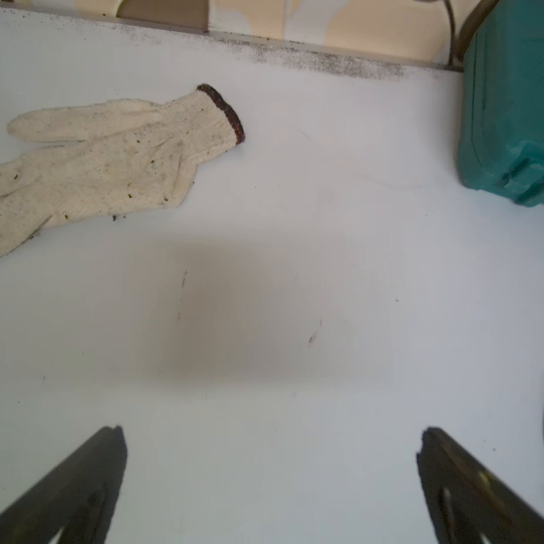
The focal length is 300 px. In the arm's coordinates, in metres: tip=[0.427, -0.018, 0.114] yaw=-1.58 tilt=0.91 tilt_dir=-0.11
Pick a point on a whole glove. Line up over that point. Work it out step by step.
Whole glove: pixel (91, 173)
Spot straight below the gripper: (251, 433)
Offset right in the image ≈ -0.127 m
Offset up in the image ≈ 0.165 m
Image right, in the arm's axes = (cos(yaw), sin(yaw)) = (cos(-1.58), sin(-1.58)) = (-0.009, -1.000)
Image up, in the arm's axes = (-sin(yaw), cos(yaw)) = (1.000, -0.009)
Move = offset right * image right + offset up * image up = -0.127 * (-0.009, -1.000) + 0.165 * (1.000, -0.009) = (0.166, 0.126) m
New position = tip + move = (0.427, -0.018) + (0.166, 0.126) = (0.593, 0.108) m
Distance to move = sqrt(0.166^2 + 0.126^2) = 0.208 m
Lined up to begin with (within 0.02 m)? 0.208 >= 0.02, so no
